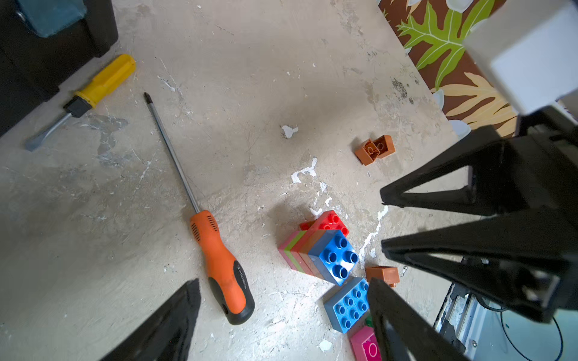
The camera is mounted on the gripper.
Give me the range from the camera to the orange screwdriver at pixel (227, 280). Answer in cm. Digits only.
19.1
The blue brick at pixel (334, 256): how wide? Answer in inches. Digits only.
1.4
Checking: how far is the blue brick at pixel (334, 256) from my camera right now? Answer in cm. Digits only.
17.3
